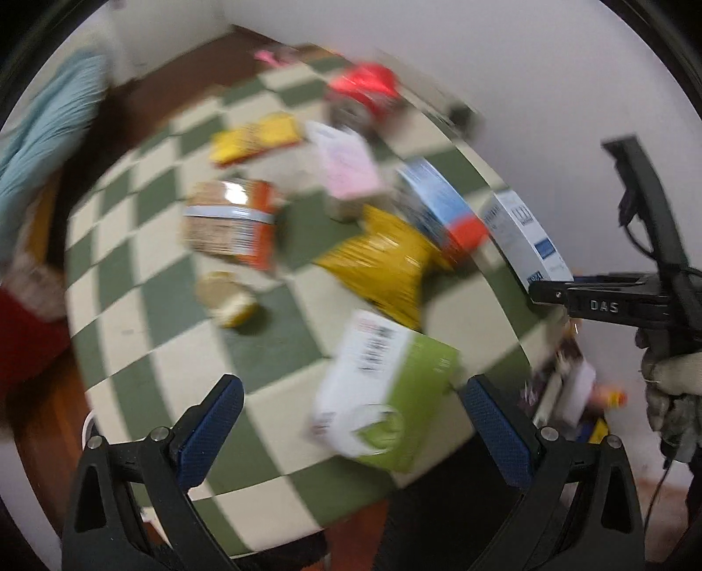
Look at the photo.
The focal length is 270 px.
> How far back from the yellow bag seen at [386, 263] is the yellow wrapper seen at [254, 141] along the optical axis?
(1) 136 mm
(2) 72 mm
2
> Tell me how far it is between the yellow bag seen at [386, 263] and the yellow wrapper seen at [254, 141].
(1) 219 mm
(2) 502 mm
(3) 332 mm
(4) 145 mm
1
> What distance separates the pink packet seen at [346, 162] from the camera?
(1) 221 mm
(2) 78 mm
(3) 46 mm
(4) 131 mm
1
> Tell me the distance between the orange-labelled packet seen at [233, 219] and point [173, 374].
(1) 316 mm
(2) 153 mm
2
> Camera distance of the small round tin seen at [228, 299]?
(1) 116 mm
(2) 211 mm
2
